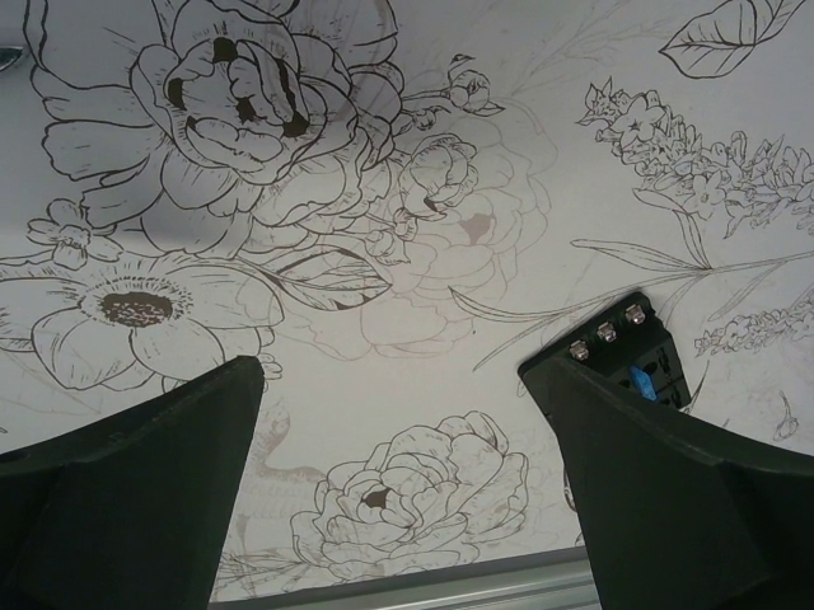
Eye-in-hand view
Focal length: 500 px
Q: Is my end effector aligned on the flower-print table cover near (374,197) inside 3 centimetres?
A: Yes.
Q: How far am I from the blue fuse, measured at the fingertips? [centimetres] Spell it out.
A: Fourteen centimetres.
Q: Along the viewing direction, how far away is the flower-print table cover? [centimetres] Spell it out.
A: Eighteen centimetres.
